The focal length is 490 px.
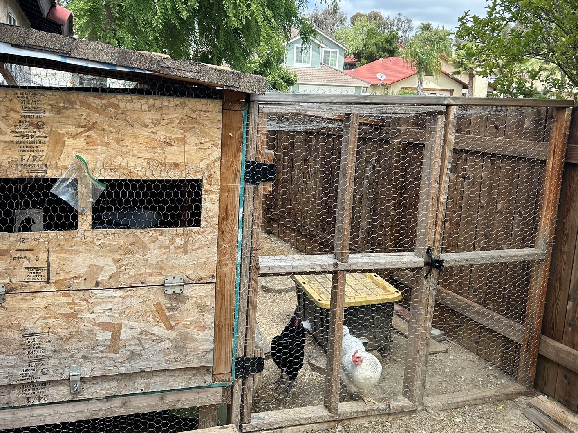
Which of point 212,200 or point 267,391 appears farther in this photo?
point 267,391

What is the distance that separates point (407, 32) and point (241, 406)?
56470 mm

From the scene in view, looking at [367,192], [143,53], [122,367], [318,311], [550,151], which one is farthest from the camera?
[367,192]

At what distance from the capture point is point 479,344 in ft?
13.9

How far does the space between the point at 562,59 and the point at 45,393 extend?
416 cm

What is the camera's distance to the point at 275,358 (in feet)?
11.2

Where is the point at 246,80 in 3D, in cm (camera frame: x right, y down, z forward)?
(-20, -65, 230)

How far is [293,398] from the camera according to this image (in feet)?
11.4

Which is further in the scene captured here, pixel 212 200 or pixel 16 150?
pixel 212 200

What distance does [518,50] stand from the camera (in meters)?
3.91

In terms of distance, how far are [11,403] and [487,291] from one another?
3.48 m

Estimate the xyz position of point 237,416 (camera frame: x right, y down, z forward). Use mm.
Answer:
(-296, 1138, 2838)

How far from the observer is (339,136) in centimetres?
576

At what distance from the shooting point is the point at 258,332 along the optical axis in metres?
3.19

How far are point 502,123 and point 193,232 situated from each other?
2752 mm

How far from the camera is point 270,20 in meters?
9.08

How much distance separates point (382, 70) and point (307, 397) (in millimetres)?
29387

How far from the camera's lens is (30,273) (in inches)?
86.7

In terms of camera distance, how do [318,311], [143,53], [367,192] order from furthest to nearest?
[367,192], [318,311], [143,53]

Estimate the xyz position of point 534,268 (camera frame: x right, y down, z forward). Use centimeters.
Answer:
(173, 36, 355)

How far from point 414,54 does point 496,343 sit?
78.7 feet

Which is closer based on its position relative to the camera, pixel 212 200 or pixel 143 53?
pixel 143 53

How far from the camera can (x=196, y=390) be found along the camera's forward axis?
265 centimetres
